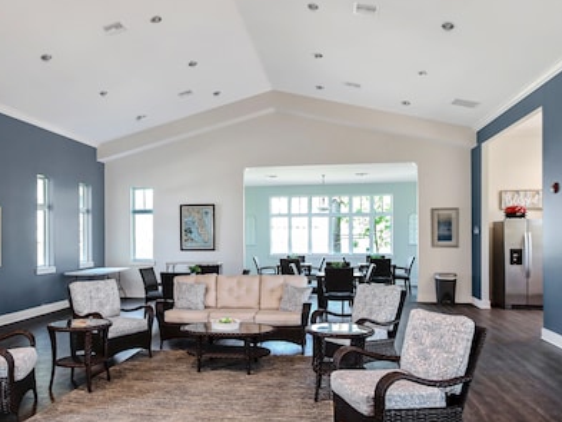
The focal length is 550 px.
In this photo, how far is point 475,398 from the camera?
4.78 m

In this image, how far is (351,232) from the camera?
1661 centimetres

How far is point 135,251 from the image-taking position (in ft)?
38.9

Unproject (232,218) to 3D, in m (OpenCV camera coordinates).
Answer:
(-1.04, 0.15, 11.54)

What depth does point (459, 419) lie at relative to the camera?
138 inches

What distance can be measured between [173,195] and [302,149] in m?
2.92

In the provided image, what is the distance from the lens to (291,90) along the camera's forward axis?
10.7 m

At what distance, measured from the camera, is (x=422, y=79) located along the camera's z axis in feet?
27.1

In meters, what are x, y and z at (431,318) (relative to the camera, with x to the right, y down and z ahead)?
(1.03, 0.74, 3.91)

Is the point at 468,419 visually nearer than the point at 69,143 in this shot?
Yes

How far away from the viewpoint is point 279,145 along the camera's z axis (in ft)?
37.6

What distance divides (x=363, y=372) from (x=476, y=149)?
776 centimetres

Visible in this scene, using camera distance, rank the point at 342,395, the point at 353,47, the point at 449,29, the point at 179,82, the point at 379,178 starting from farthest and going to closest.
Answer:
the point at 379,178 > the point at 179,82 > the point at 353,47 > the point at 449,29 > the point at 342,395

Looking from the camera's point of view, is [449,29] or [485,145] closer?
[449,29]

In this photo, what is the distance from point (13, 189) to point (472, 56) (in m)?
6.93

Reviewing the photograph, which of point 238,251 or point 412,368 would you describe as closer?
point 412,368

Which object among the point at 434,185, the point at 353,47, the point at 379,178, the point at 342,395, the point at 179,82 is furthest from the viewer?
the point at 379,178

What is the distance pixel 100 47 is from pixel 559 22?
527cm

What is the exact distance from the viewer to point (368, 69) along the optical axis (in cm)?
827

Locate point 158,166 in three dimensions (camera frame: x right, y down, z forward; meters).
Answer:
(-2.68, -0.96, 11.74)

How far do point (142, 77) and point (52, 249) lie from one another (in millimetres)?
3599

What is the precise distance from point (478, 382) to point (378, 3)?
12.8 feet

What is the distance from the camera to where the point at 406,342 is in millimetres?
3985
